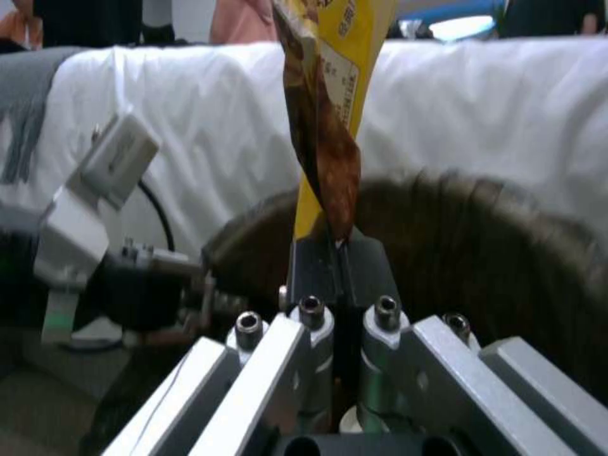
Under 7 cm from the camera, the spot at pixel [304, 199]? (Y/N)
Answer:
N
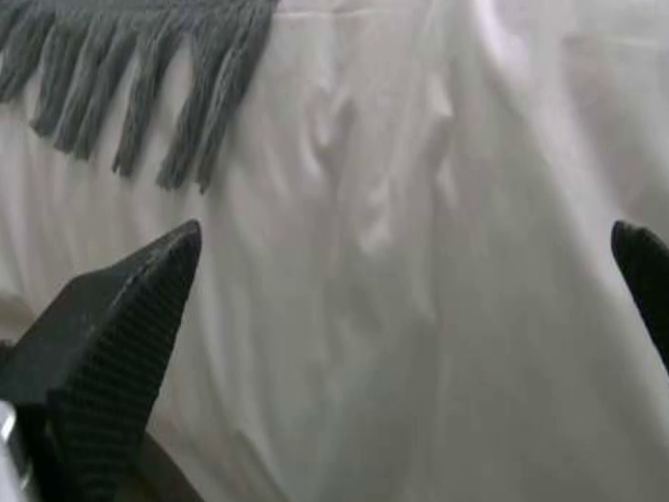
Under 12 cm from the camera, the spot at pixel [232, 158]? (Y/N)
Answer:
N
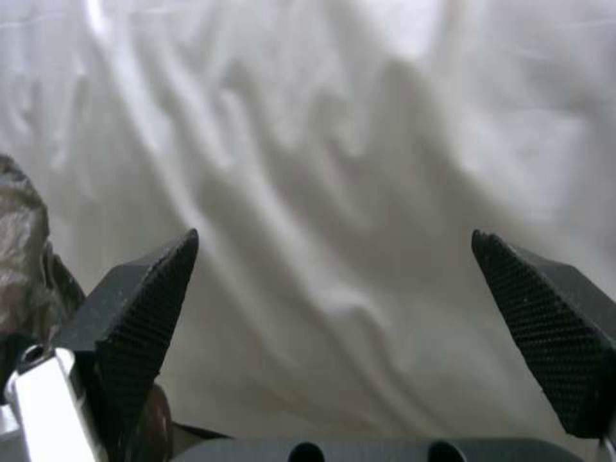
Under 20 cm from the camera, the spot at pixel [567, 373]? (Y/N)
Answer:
Y
